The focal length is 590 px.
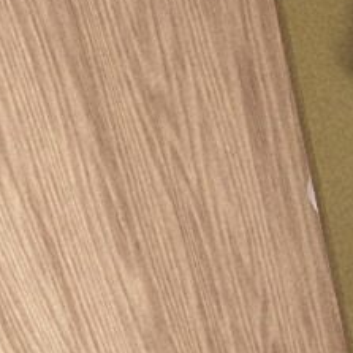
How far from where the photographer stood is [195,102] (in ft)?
3.291

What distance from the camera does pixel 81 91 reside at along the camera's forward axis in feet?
3.293

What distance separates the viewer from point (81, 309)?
1.111 meters

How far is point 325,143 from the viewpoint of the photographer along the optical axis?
14.98 inches

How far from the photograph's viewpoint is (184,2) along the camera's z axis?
3.160 feet

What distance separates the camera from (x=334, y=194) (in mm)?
389
